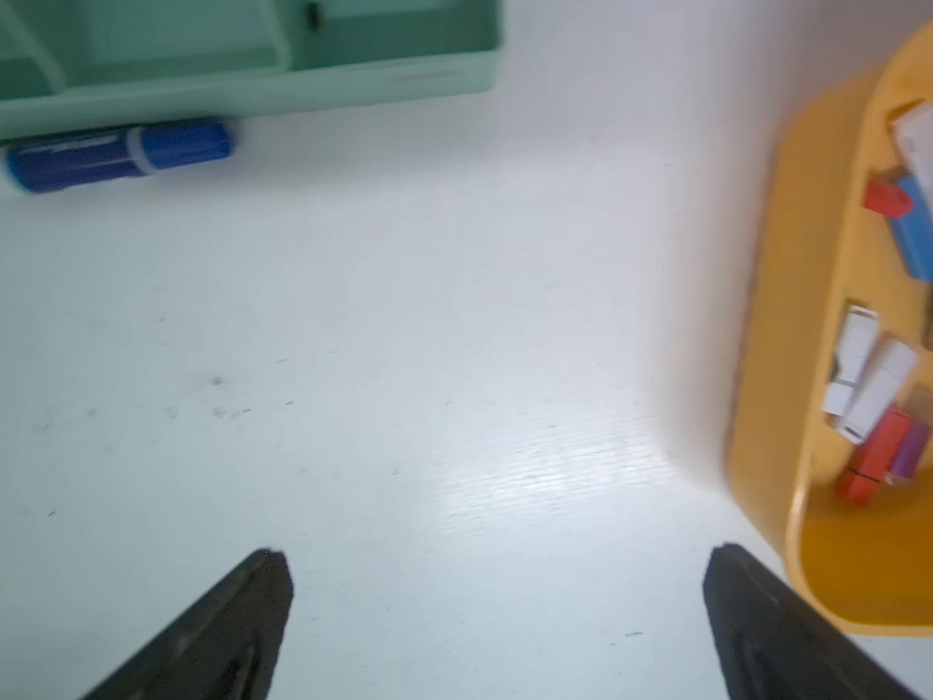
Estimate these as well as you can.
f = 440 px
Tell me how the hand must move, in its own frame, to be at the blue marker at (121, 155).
The TCP reaches the blue marker at (121, 155) after a tool-frame translation of 15.7 centimeters left, 6.1 centimeters up and 13.0 centimeters forward.
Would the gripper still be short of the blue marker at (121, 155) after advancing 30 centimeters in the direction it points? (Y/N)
N
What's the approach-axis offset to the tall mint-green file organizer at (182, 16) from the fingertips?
Approximately 14.7 centimeters.
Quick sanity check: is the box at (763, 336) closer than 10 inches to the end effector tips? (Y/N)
Y
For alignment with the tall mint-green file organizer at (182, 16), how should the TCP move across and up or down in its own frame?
It's 12.8 centimeters left and 10.9 centimeters up in the gripper's frame.
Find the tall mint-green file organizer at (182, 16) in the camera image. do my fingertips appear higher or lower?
The fingertips are lower in the camera image.
